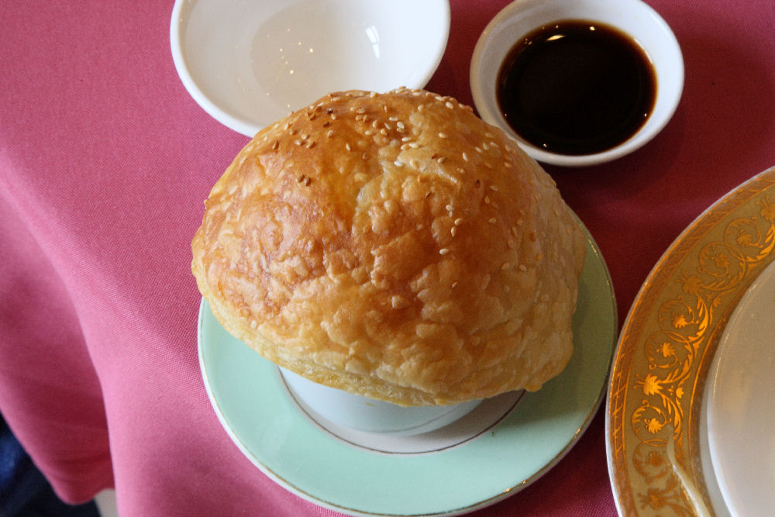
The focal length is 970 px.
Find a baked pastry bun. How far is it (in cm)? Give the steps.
Position in the image: (393, 253)
Opposite edges: (207, 206), (576, 296)
Size in pixels = √((576 − 207)² + (296 − 206)²) = 380 px
Actual size ≈ 10.9 cm
Distance from the camera = focal length × actual size / size in pixels = 970 × 10.9 / 380 = 27.8 cm
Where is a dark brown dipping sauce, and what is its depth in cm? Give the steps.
Position in the image: (576, 87)
Opposite edges: (497, 90), (655, 85)
Size in pixels = √((655 − 497)² + (90 − 85)²) = 158 px
Actual size ≈ 6.1 cm
Distance from the camera = focal length × actual size / size in pixels = 970 × 6.1 / 158 = 37.4 cm
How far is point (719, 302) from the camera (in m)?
0.311
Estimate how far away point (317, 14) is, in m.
0.424
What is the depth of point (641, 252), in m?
0.359
